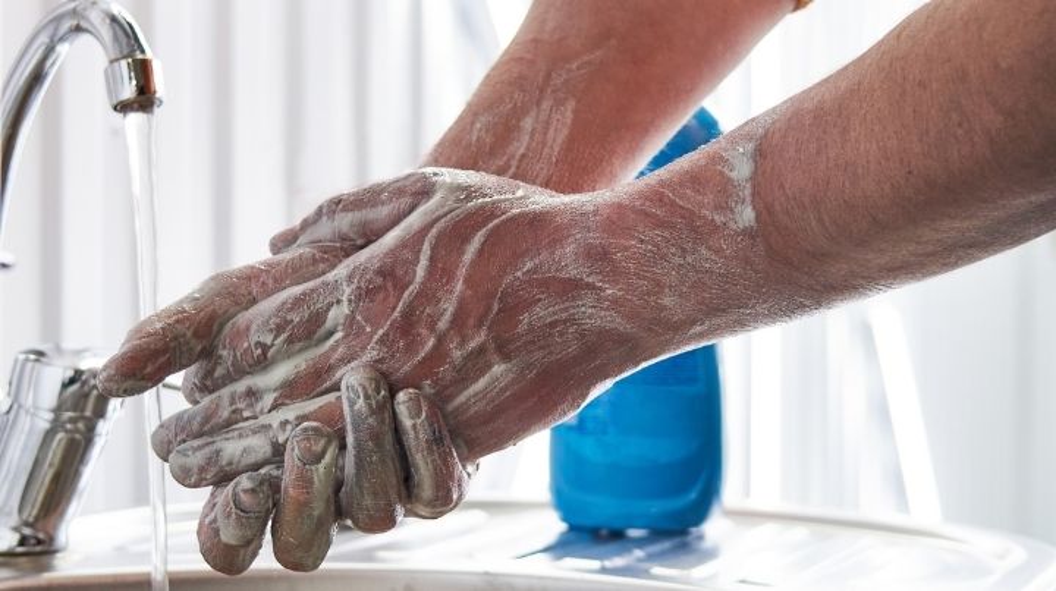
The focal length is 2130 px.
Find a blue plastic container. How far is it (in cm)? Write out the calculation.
Location: (647, 428)
Edge pixels: (624, 528), (715, 120)
Size in pixels = √((715 − 624)² + (528 − 120)²) = 418 px
True size ≈ 20.0 cm
Distance from the camera = focal length × true size / size in pixels = 2130 × 20.0 / 418 = 101.9 cm
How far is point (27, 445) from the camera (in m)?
0.933
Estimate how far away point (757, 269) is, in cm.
74.8
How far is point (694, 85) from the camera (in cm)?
101.3
